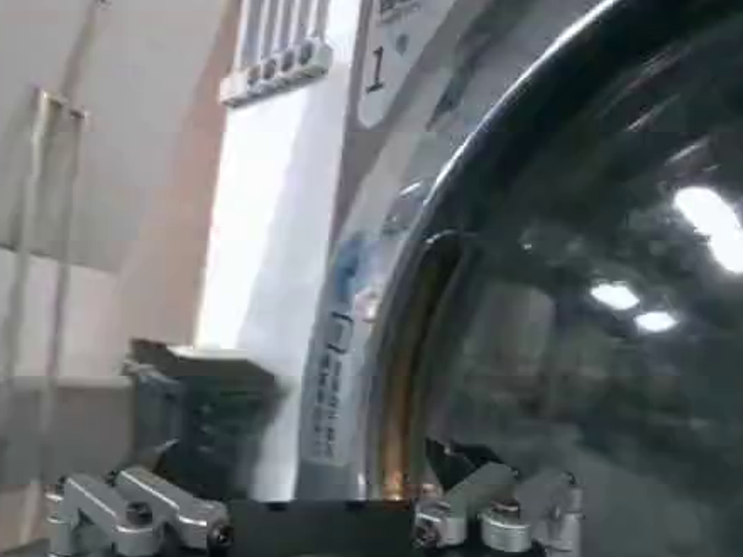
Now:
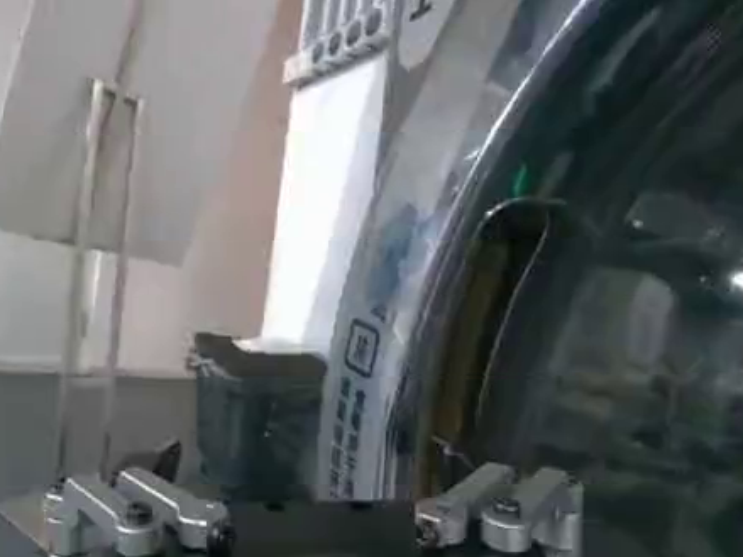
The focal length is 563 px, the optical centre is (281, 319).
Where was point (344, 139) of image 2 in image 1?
[276, 158]
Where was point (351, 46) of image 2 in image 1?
[284, 73]
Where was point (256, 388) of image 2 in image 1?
[193, 393]
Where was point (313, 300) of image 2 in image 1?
[246, 309]
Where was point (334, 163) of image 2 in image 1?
[266, 180]
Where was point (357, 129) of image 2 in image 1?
[290, 150]
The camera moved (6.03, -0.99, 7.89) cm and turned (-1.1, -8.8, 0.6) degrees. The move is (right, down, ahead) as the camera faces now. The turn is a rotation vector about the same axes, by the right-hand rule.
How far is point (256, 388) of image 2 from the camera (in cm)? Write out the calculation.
Match in image 1: (193, 393)
Lens distortion: small
Corrected for the turn = (193, 393) rotated by (1.1, 8.8, -0.6) degrees = (281, 382)
Parallax in x = 281 - 256 = 25 px
Pixels from centre = 281 - 281 = 0 px
Depth = (focal length * move right - pixels from centre * move ahead) / parallax = (563 * 6.03 - 0 * 7.89) / 25 = (3394.89 - 0) / 25 = 3394.89 / 25 = 135.8 cm
